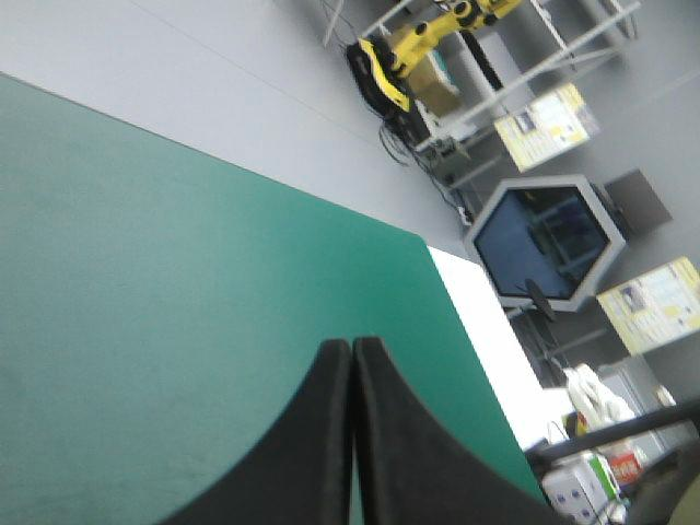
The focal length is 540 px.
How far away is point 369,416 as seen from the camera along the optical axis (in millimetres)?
85

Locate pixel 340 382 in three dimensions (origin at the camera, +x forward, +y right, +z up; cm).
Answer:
(9.5, -0.1, -2.6)

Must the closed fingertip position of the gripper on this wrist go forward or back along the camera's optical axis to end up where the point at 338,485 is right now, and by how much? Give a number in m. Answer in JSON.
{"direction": "back", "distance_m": 0.053}

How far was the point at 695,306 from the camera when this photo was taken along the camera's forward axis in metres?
3.121

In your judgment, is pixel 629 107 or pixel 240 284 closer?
pixel 240 284

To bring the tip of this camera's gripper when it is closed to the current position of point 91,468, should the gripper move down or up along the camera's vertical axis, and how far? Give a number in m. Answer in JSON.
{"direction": "down", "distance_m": 0.112}

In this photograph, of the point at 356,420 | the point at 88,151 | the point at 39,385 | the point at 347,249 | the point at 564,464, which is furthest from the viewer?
the point at 564,464

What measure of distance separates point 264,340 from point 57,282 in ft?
0.663

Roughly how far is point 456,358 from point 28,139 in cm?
70.1

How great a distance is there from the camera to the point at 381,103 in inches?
165.00

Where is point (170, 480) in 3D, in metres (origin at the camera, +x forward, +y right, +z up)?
(0.374, -0.120, -0.168)

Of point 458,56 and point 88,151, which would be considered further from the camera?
point 458,56

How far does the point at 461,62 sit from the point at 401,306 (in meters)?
3.776

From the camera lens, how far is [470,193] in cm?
457.5

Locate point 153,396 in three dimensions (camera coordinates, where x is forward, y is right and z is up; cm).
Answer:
(39.8, -14.0, -11.8)

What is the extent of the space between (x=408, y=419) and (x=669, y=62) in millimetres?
4461

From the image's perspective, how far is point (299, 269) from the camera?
648mm

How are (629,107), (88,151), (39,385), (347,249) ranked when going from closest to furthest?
(39,385) < (88,151) < (347,249) < (629,107)

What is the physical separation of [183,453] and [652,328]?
11.267 feet

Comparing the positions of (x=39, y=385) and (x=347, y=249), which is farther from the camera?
(x=347, y=249)

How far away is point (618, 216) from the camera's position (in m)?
3.722

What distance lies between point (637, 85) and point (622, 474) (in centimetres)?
322.0

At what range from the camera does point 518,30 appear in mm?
4125

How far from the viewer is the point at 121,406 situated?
37.4 centimetres

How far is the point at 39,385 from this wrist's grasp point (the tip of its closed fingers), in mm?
296

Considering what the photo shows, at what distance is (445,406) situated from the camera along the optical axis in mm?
774

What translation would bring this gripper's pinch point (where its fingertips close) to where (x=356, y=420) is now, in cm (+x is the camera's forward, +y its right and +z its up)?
(-2.0, 0.0, -0.3)
